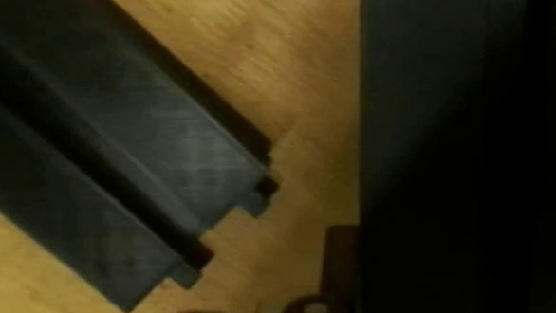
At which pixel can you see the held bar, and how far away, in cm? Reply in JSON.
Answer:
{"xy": [432, 30], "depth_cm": 13.7}

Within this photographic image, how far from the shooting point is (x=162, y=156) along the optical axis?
22.4cm

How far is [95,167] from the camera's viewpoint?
8.91 inches

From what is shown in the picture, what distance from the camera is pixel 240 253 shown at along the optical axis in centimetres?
25.8

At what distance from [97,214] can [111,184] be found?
1.0 cm

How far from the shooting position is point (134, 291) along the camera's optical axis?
0.751 feet

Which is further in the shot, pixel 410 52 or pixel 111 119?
pixel 111 119

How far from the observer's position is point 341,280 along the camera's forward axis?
0.13m

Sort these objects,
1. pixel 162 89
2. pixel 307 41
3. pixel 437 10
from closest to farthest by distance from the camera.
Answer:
pixel 437 10
pixel 162 89
pixel 307 41

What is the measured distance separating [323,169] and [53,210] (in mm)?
89

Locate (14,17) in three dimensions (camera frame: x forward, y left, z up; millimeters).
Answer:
(216, 76, 40)

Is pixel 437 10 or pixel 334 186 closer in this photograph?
pixel 437 10

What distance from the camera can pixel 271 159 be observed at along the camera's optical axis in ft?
0.82

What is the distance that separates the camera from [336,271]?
139 mm

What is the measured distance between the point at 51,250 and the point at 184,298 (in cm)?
5.6

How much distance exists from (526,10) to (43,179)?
5.90 inches

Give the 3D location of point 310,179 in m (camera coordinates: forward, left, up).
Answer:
(0.251, -0.012, -0.008)

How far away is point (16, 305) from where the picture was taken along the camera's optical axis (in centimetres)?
26.7
